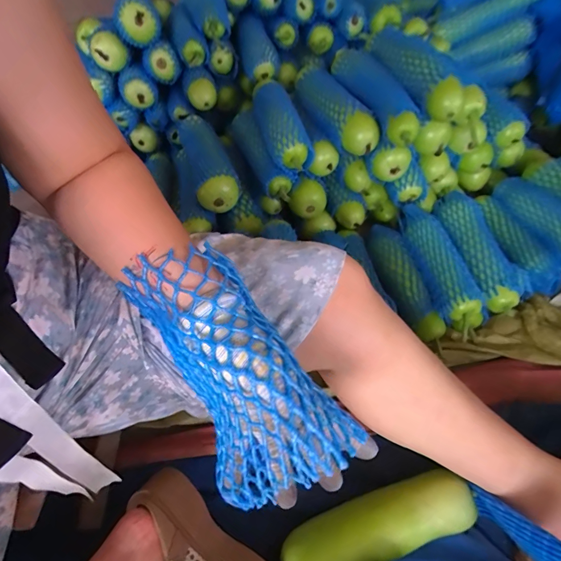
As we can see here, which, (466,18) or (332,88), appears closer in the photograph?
(332,88)

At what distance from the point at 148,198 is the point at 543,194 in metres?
0.75

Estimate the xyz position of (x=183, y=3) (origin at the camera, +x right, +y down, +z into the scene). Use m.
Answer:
(-0.201, -0.575, 0.737)

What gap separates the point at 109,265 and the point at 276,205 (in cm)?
46.2

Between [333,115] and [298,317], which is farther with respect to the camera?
[333,115]

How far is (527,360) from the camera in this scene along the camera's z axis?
0.58 metres

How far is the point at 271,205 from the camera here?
722 millimetres

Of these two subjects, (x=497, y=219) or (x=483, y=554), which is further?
(x=497, y=219)

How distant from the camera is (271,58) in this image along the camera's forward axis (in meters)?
0.73

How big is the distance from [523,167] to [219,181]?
2.080 ft

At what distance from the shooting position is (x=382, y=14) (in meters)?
0.79

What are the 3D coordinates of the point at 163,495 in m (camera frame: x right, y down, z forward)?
(-0.144, 0.266, 0.439)

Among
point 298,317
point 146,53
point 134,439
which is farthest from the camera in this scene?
point 146,53

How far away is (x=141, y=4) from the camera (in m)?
0.65

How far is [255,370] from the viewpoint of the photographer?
0.777 ft

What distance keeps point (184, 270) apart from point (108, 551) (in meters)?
0.33

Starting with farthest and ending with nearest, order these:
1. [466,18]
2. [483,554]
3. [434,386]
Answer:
[466,18], [483,554], [434,386]

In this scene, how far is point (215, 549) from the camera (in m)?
0.41

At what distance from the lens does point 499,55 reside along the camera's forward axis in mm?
1004

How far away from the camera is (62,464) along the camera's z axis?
0.34m

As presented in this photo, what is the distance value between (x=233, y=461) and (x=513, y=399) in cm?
49.9

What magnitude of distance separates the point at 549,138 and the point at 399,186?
56.0 cm

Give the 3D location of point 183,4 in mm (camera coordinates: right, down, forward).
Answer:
(-203, -576, 739)
